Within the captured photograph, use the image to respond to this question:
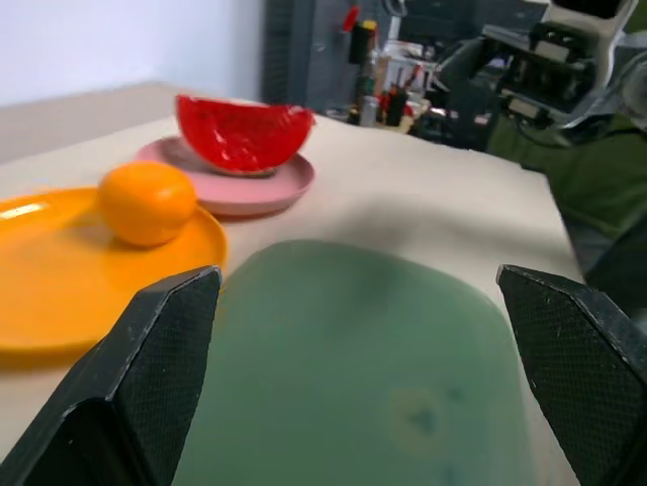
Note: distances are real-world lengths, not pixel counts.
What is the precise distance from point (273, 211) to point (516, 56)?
245 mm

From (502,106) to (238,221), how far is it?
24.2 cm

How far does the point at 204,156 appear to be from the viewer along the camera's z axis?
0.44 metres

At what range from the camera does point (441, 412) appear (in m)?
0.22

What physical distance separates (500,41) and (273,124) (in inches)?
10.34

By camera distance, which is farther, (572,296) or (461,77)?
(461,77)

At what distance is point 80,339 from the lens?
207mm

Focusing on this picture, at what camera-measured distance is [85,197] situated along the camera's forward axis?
0.34m

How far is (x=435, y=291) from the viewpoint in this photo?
0.32 metres

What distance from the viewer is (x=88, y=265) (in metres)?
0.28

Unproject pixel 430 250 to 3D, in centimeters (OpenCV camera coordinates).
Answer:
(10.1, 0.5, 38.0)

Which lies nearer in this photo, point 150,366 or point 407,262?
point 150,366

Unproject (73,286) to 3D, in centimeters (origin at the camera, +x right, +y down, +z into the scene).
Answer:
(-16.8, 2.8, 26.4)

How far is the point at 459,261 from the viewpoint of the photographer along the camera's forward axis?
0.37 meters

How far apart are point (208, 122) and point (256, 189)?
94 millimetres

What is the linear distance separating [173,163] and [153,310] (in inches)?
16.57

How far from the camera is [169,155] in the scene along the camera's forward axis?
46.2cm

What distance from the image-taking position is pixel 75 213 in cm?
33.1

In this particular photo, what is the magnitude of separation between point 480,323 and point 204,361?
0.823ft

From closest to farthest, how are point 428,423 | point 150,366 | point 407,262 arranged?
point 150,366 < point 428,423 < point 407,262

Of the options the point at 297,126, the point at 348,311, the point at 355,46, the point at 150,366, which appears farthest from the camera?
the point at 355,46

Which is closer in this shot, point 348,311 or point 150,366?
point 150,366

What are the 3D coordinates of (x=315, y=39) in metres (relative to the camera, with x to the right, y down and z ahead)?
(-0.021, -0.571, 1.103)
